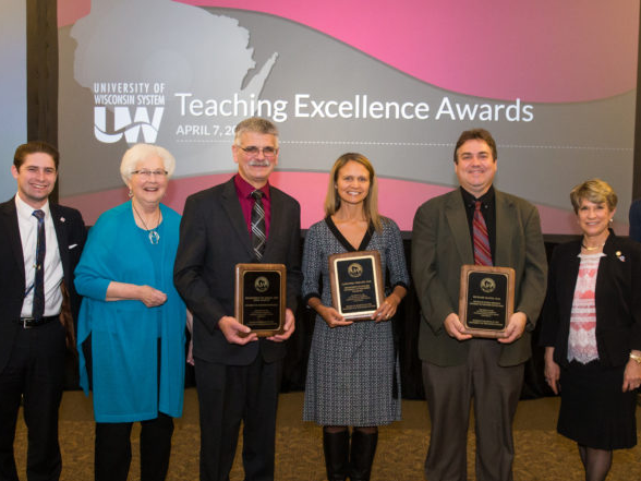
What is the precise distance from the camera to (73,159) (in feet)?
19.0

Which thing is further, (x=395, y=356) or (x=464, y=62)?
(x=464, y=62)

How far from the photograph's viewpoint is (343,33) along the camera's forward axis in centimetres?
575

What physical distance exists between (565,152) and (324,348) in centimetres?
340

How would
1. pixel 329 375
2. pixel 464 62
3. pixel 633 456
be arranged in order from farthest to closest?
pixel 464 62
pixel 633 456
pixel 329 375

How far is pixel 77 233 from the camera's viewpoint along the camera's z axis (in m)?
3.37

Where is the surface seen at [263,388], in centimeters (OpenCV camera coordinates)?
(-26, 67, 319)

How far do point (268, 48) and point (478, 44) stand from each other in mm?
1672

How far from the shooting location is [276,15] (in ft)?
18.9

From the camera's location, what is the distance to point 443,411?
324 centimetres

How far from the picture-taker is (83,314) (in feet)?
10.7

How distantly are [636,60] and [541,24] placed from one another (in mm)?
826

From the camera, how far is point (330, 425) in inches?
128

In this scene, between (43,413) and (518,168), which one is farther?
(518,168)

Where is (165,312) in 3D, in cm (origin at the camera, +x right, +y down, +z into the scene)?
(-71, 33, 325)

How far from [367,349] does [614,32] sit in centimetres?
394

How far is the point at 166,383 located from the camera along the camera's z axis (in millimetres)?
3236

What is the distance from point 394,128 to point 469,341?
2.85 meters

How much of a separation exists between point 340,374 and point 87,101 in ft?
12.0

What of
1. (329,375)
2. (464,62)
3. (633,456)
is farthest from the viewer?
(464,62)

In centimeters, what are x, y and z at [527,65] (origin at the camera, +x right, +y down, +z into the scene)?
(166, -140, 575)

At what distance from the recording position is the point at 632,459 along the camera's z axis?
4.33 m
